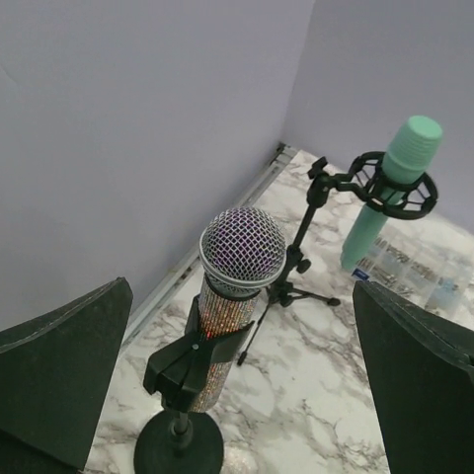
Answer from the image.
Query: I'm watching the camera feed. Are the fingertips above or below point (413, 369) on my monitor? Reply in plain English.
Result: In the 2D image, the fingertips are above point (413, 369).
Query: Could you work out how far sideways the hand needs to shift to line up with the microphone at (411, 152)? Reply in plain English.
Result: Probably 0.152 m to the right.
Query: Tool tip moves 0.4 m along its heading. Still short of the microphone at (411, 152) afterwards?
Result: No
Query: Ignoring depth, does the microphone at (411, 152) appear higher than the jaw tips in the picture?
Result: Yes.
